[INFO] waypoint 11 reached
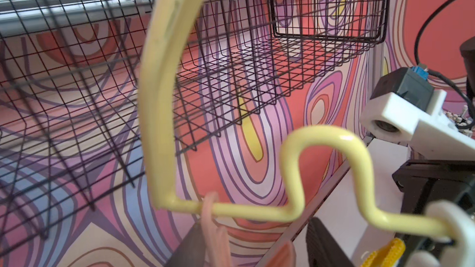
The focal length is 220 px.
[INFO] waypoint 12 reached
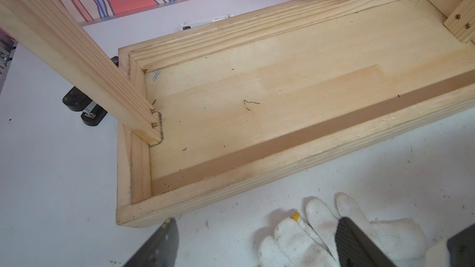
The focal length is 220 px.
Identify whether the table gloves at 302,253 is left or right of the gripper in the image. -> right
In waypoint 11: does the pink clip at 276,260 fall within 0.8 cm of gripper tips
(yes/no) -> no
